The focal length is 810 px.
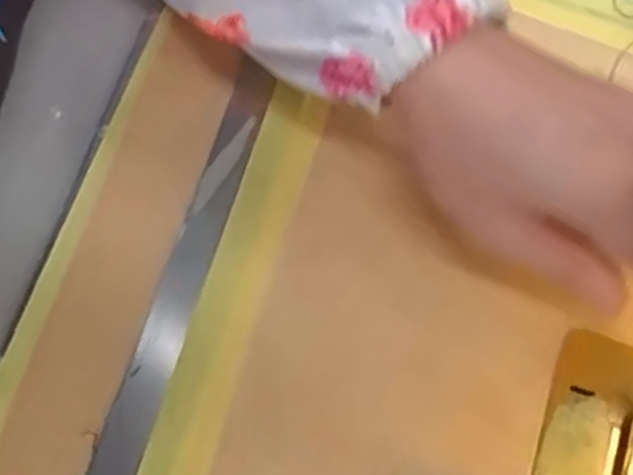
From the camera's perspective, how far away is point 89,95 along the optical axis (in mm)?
327

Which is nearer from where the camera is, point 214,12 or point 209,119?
point 214,12

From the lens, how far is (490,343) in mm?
312

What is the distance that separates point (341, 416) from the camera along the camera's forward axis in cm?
30.8

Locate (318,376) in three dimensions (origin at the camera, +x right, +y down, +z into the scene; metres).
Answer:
(0.001, 0.051, 0.310)

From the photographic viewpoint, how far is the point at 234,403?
307mm

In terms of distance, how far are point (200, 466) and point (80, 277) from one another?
0.082 metres

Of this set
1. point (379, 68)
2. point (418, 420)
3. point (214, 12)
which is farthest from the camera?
point (418, 420)

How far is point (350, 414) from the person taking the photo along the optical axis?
308 mm

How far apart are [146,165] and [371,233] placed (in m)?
0.092

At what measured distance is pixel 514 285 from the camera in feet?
1.037

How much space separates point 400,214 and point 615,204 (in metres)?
0.097

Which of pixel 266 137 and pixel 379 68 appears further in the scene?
pixel 266 137

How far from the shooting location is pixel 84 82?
12.93 inches

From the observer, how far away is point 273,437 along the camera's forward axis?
0.305 m

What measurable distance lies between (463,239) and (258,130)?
0.091m

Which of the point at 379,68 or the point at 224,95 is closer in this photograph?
the point at 379,68

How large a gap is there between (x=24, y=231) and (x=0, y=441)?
75 millimetres

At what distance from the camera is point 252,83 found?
1.068 ft

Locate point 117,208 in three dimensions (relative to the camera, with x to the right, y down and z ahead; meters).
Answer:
(-0.077, -0.012, 0.316)

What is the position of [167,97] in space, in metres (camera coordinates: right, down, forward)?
(-0.060, -0.057, 0.324)

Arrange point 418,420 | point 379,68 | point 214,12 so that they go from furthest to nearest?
point 418,420 > point 214,12 > point 379,68

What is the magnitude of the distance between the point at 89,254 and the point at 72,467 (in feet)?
0.246
